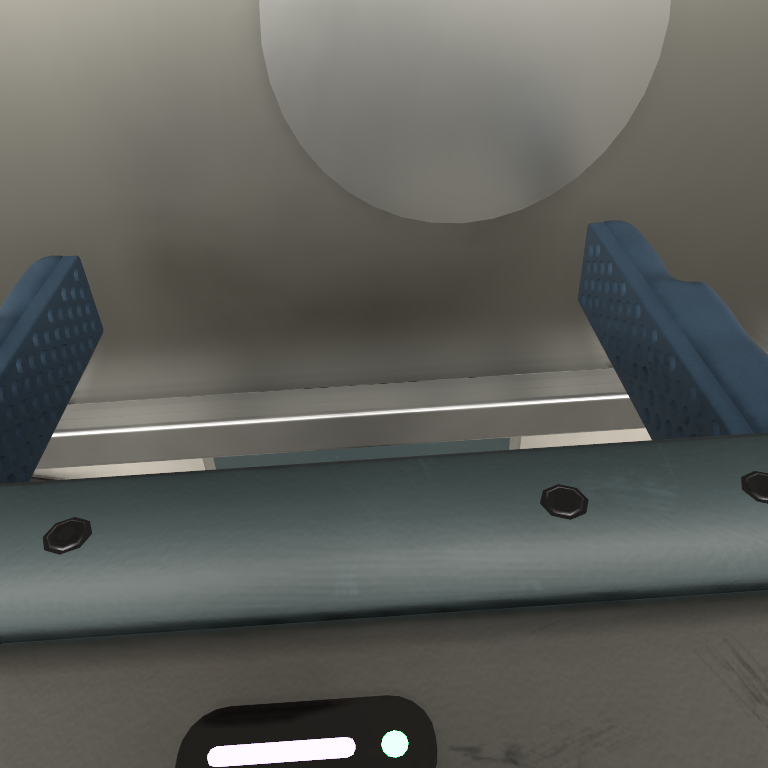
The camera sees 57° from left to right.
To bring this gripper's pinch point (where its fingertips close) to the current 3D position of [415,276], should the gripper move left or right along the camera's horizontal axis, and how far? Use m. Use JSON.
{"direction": "right", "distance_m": 0.019}

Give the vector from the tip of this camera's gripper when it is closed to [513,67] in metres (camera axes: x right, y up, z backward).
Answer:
(0.040, 0.048, 0.000)

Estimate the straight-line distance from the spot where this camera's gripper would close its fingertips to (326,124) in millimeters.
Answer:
37

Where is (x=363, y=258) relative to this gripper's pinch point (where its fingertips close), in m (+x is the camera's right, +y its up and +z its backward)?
(0.005, 0.011, -0.035)

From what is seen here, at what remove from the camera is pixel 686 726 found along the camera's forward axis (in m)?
0.053

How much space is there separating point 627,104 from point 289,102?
7.9 centimetres

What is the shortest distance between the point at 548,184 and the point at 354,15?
6.1 cm

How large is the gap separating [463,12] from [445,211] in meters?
0.046

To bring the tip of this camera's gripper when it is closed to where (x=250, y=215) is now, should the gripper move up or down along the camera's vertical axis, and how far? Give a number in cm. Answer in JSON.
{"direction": "up", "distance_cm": 2.0}

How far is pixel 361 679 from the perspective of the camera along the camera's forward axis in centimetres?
5.7

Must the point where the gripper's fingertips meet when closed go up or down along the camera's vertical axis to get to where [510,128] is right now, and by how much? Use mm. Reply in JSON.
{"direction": "up", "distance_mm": 37}

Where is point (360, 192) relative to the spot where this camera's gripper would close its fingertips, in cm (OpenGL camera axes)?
(0.5, 2.4, -1.6)

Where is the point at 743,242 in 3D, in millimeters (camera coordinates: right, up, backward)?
(101, 40, -200)

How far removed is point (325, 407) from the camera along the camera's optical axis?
0.700ft

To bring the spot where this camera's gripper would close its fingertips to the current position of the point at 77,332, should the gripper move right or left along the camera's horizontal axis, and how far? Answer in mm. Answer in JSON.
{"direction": "left", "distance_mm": 54}

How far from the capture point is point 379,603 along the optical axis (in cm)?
6.4

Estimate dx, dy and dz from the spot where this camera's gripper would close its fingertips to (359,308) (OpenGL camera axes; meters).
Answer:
(0.003, -0.002, -0.045)

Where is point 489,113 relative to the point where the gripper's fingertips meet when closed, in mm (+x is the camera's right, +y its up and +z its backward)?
(35, 40, -6)

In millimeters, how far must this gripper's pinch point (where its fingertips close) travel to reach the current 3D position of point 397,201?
31

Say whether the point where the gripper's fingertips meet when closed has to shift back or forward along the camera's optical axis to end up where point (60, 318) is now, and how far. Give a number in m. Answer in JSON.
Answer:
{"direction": "back", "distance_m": 0.019}
